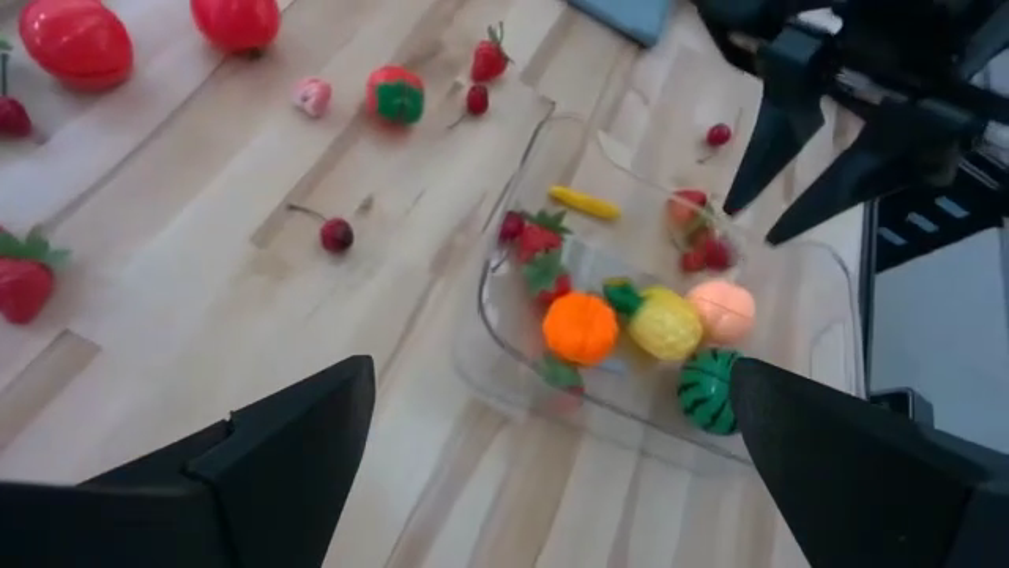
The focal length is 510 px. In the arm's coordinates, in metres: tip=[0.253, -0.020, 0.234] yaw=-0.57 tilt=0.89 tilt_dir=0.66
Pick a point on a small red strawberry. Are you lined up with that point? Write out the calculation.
Small red strawberry: pixel (29, 261)
Going straight down, the gripper lands at: (379, 488)
Gap right in the image ≈ -0.200 m
Gap up in the image ≈ 0.105 m
Image right, in the arm's axes = (cos(yaw), sin(yaw)) = (cos(-0.57), sin(-0.57)) = (0.842, -0.540)
Image up, in the arm's axes = (-sin(yaw), cos(yaw)) = (0.540, 0.842)
Move = gap right × image right + gap up × image up = -0.200 × (0.842, -0.540) + 0.105 × (0.540, 0.842) = (-0.112, 0.196) m
Target = tip + move = (0.253, -0.020) + (-0.112, 0.196) = (0.141, 0.176) m
Length of the move = √((-0.112)² + 0.196²) = 0.226 m
Lined up (within 0.02 m)? 0.226 ≥ 0.02, so no
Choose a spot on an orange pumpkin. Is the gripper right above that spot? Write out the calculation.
Orange pumpkin: pixel (579, 322)
Going straight down, the gripper lands at: (379, 488)
Gap right in the image ≈ 0.116 m
Gap up in the image ≈ 0.105 m
Image right, in the arm's axes = (cos(yaw), sin(yaw)) = (cos(-0.57), sin(-0.57)) = (0.842, -0.540)
Image up, in the arm's axes = (-sin(yaw), cos(yaw)) = (0.540, 0.842)
Move = gap right × image right + gap up × image up = 0.116 × (0.842, -0.540) + 0.105 × (0.540, 0.842) = (0.154, 0.026) m
Target = tip + move = (0.253, -0.020) + (0.154, 0.026) = (0.407, 0.006) m
Length of the move = √(0.154² + 0.026²) = 0.156 m
Lined up (within 0.02 m)? 0.156 ≥ 0.02, so no
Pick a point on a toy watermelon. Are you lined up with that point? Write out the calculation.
Toy watermelon: pixel (705, 371)
Going straight down, the gripper lands at: (379, 488)
Gap right in the image ≈ 0.211 m
Gap up in the image ≈ 0.079 m
Image right, in the arm's axes = (cos(yaw), sin(yaw)) = (cos(-0.57), sin(-0.57)) = (0.842, -0.540)
Image up, in the arm's axes = (-sin(yaw), cos(yaw)) = (0.540, 0.842)
Move = gap right × image right + gap up × image up = 0.211 × (0.842, -0.540) + 0.079 × (0.540, 0.842) = (0.220, -0.047) m
Target = tip + move = (0.253, -0.020) + (0.220, -0.047) = (0.473, -0.067) m
Length of the move = √(0.220² + (-0.047)²) = 0.225 m
Lined up (within 0.02 m)? 0.225 ≥ 0.02, so no
